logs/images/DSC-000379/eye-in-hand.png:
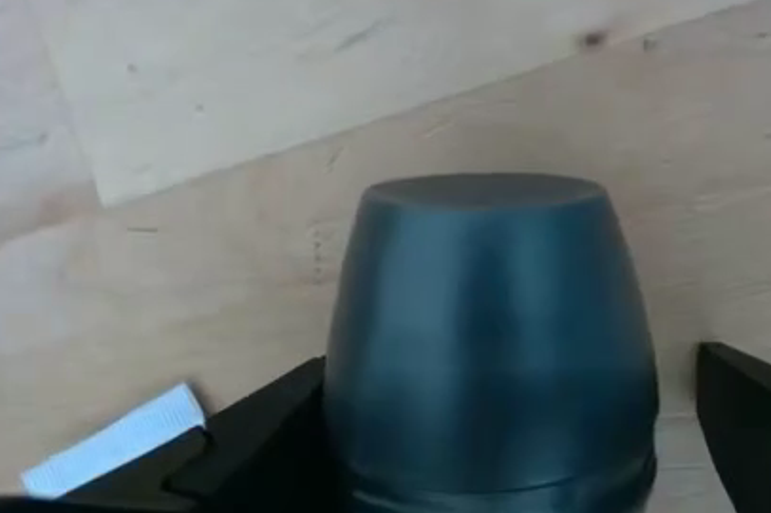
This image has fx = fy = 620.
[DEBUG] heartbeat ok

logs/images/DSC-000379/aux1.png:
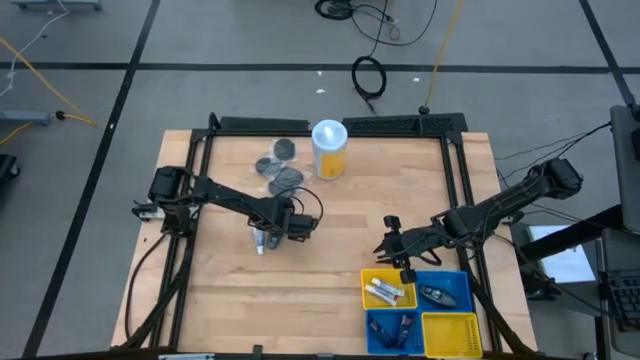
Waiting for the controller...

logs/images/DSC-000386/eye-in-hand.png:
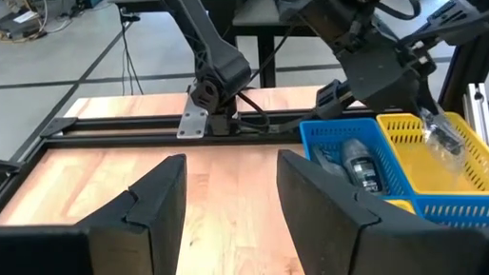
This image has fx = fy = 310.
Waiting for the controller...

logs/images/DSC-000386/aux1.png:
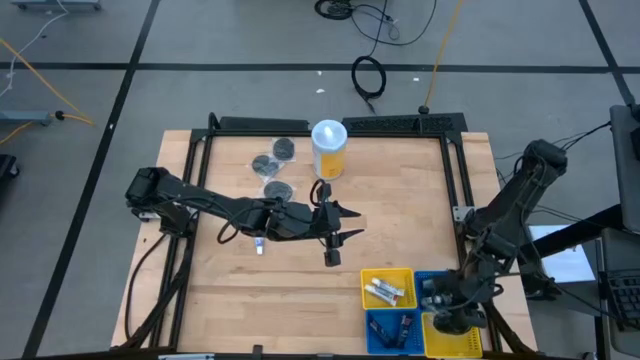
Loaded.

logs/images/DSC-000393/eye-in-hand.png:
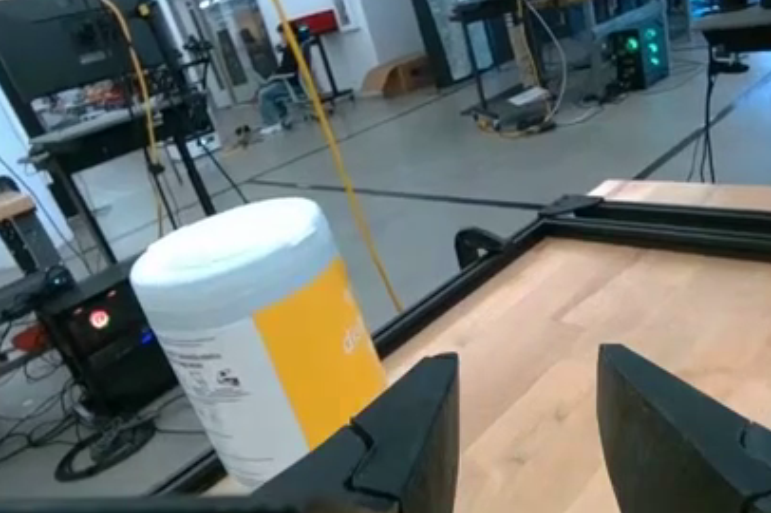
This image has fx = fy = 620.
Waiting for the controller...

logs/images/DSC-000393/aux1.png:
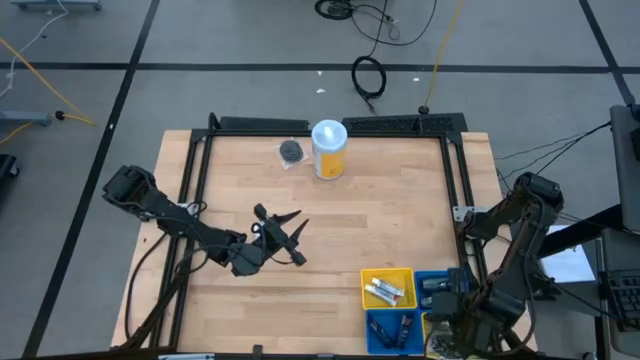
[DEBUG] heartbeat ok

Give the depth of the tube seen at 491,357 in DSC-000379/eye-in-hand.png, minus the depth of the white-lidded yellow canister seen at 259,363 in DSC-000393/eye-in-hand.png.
-23.3 centimetres.
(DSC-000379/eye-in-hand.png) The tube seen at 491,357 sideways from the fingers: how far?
0.7 centimetres to the left.
